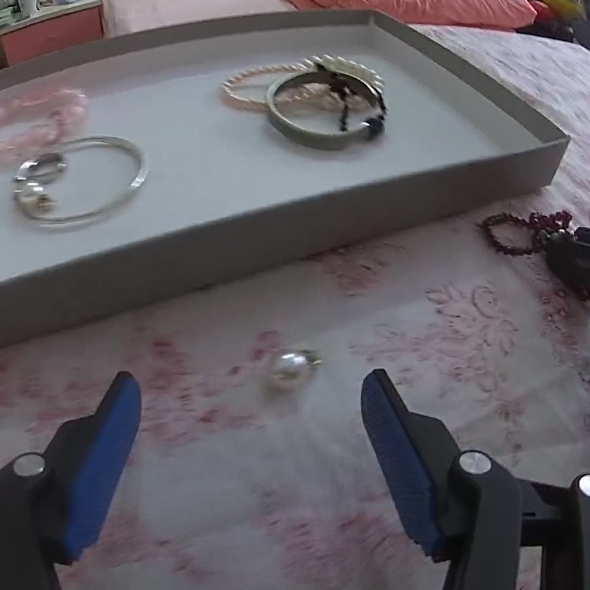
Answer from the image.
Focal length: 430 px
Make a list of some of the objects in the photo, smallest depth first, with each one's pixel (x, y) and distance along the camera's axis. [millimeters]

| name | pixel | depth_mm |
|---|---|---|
| silver bangle bracelet | [29, 195] | 191 |
| silver bangle bracelet | [343, 84] | 233 |
| pearl bracelet | [336, 64] | 279 |

